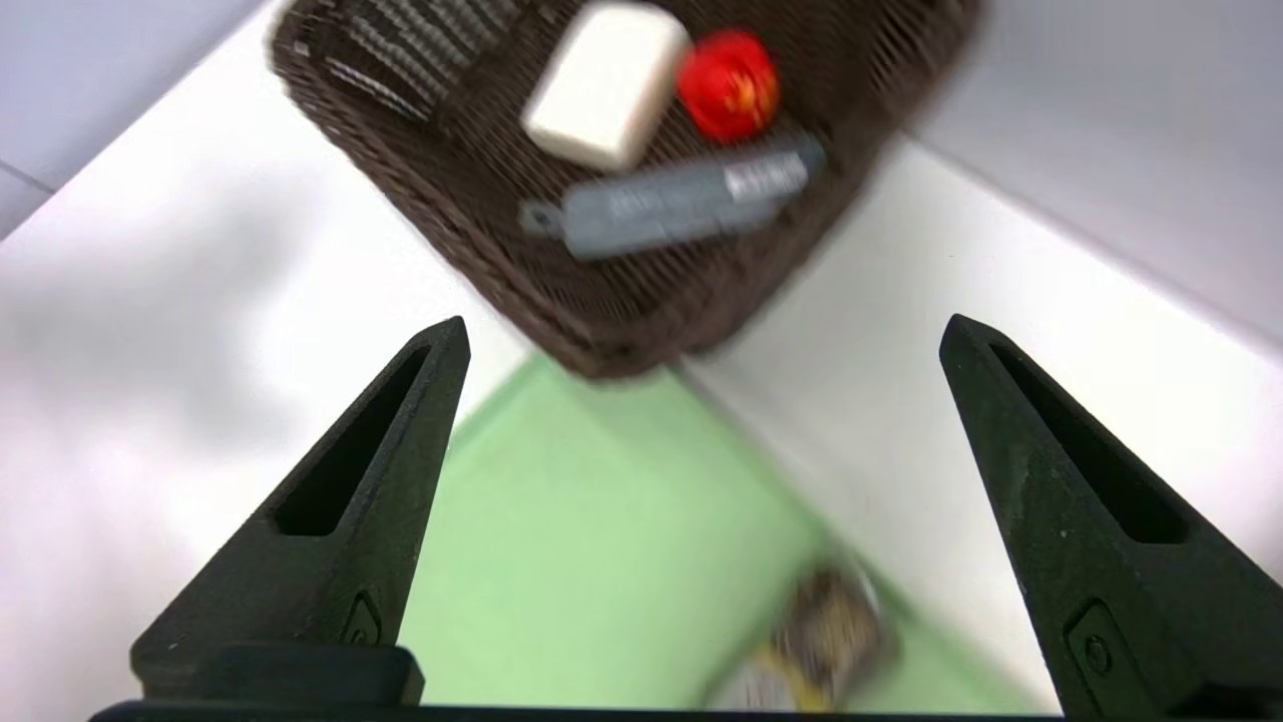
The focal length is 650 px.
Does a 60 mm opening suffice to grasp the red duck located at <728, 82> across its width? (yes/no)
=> yes
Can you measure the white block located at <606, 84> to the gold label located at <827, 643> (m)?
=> 0.271 m
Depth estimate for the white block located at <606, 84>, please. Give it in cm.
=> 32.6 cm
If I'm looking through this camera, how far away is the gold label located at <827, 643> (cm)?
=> 22.4 cm
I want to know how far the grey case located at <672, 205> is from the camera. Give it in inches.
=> 11.9 in
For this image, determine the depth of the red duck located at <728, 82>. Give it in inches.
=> 12.2 in
